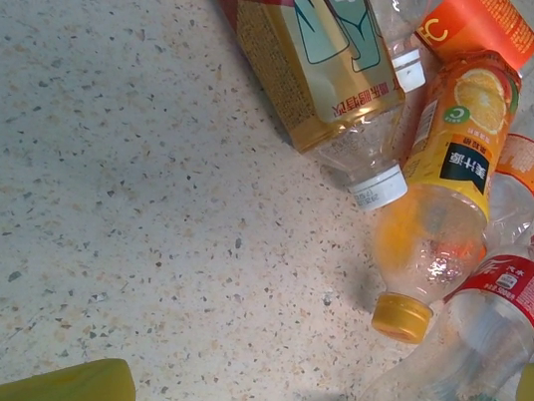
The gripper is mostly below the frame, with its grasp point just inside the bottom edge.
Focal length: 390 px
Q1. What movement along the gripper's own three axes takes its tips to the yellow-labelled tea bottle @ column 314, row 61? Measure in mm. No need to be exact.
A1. Left by 6 mm; up by 65 mm; forward by 128 mm

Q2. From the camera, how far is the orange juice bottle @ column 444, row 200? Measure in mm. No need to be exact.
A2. Approx. 216 mm

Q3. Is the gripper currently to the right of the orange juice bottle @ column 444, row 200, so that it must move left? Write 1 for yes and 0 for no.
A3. 0

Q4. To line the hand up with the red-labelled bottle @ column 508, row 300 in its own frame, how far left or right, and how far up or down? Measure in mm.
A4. Right by 116 mm; down by 73 mm

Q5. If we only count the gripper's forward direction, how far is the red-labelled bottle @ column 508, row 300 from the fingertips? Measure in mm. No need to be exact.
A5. Approx. 135 mm

